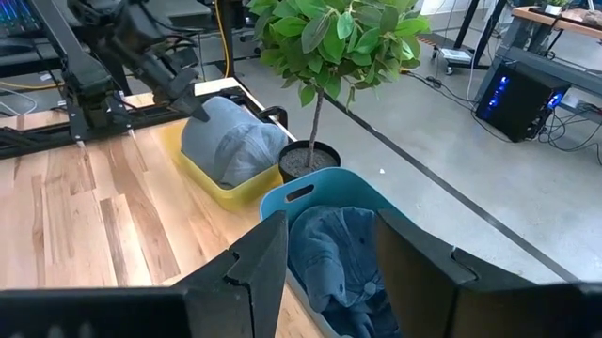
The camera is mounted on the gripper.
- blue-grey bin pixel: [324, 192]
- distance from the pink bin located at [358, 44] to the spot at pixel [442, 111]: No pink bin visible
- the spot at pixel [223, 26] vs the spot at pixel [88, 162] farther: The spot at pixel [223, 26]
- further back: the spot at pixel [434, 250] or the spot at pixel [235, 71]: The spot at pixel [235, 71]
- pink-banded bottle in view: No
